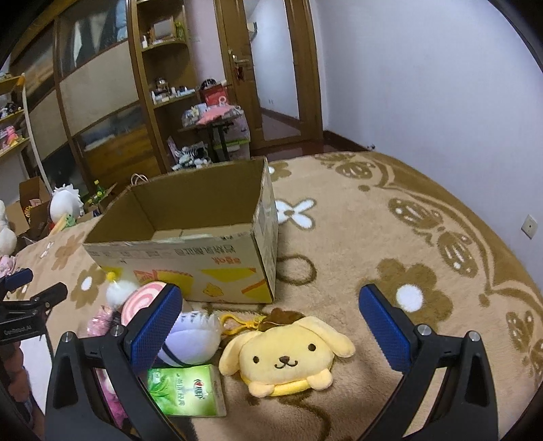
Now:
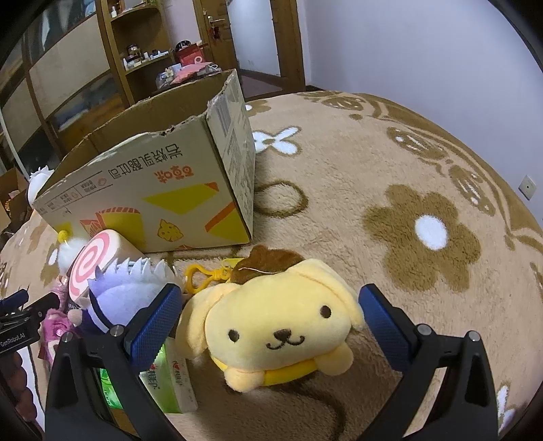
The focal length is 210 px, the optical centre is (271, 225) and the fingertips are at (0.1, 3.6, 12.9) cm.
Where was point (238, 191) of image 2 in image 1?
[268, 270]
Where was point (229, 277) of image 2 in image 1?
[257, 327]
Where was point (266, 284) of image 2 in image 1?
[278, 331]
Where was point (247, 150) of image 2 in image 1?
[273, 229]
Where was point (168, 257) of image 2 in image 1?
[207, 306]
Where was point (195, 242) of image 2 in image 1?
[231, 299]
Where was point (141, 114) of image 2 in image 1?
[184, 182]
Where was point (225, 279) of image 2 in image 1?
[255, 328]
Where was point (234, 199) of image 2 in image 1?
[265, 277]
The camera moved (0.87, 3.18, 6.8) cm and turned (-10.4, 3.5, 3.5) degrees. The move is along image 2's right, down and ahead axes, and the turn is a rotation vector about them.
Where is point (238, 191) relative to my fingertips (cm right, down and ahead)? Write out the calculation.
Same point in image 1: (268, 270)
Lens distortion: small
Corrected for the turn = (268, 270) rotated by (10.4, -3.5, -3.5) degrees = (257, 232)
Parallax in y = 232 − 191 = 41 px
Pixels from centre = 232 − 225 = 7 px
Depth = (focal length × move down − pixels from centre × move ahead) ÷ parallax = (210 × 3.18 − 7 × 6.8) ÷ 41 = (667.8 − 47.6) ÷ 41 = 620.2 ÷ 41 = 15.1 cm
Right of the camera = (x − centre x) × depth ÷ focal length = (238 − 271) × 15.1 ÷ 210 = -2.4 cm
Down from the camera = (y − centre y) × depth ÷ focal length = (191 − 225) × 15.1 ÷ 210 = -2.4 cm
Offset = (right, down, depth) − fingertips = (-2.4, -2.4, 15.1) − (0.1, 3.6, 12.9) = (-2.5, -6.0, 2.2) cm
Would the fingertips close on that exact spot? no
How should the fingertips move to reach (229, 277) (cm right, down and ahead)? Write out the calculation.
Same point in image 1: (257, 327)
Lens distortion: too large to triangulate
Depth by eye ≈ 14.1 cm
Right of the camera ≈ -2.9 cm
Down from the camera ≈ 3.7 cm
Offset = (right, down, depth) − fingertips = (-2.9, 3.7, 14.1) − (0.1, 3.6, 12.9) = (-3.0, 0.1, 1.2) cm
Would the fingertips close on that exact spot? maybe
